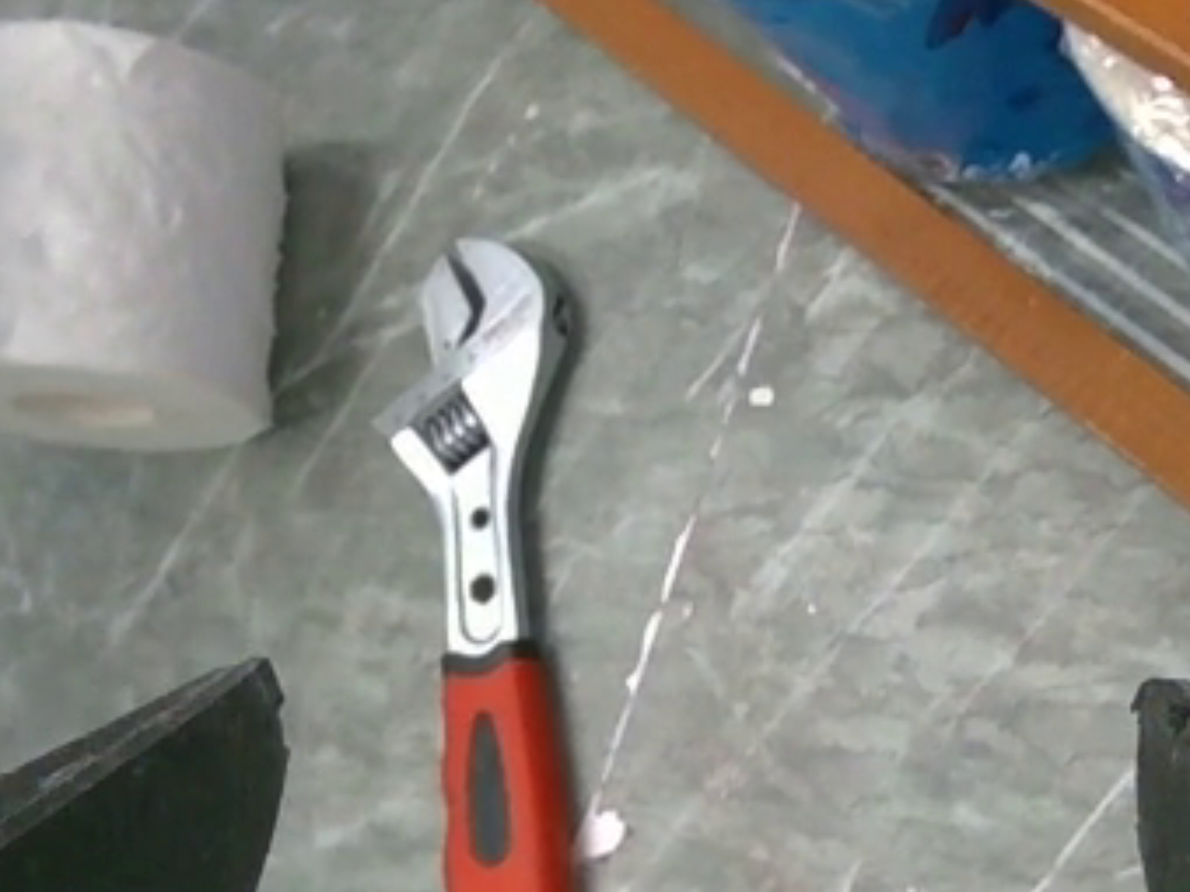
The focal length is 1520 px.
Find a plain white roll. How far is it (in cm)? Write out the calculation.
Position in the image: (92, 201)
Opposite edges: (76, 442), (101, 26)
Size in the image = √((101 − 76)² + (442 − 26)²) = 417 px
True size ≈ 12.4 cm
Distance from the camera = focal length × true size ÷ size in the image = 1520 × 12.4 ÷ 417 = 45.2 cm
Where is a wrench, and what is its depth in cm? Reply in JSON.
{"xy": [495, 316], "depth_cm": 44.0}
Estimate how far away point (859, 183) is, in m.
0.388
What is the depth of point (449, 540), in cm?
43.9
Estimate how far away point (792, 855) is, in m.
0.386
